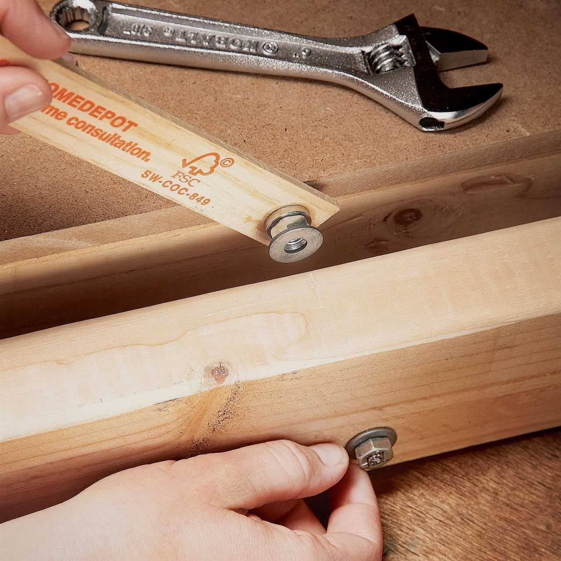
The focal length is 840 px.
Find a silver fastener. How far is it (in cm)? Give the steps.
Pixel: (292, 234)
Edges: (284, 206), (300, 260)
Span in pixels = sqrt((300 - 284)^2 + (260 - 206)^2) = 56 px
Physical span ≈ 1.9 cm
Depth = focal length * physical span / span in pixels = 840 * 1.9 / 56 = 28.5 cm
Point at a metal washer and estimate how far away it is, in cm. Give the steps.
Pixel: (292, 236)
Edges: (268, 253), (322, 235)
Span in pixels = sqrt((322 - 268)^2 + (253 - 235)^2) = 57 px
Physical span ≈ 1.9 cm
Depth = focal length * physical span / span in pixels = 840 * 1.9 / 57 = 28.0 cm
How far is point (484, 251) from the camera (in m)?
0.268
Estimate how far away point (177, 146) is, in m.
0.256
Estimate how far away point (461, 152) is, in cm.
32.4
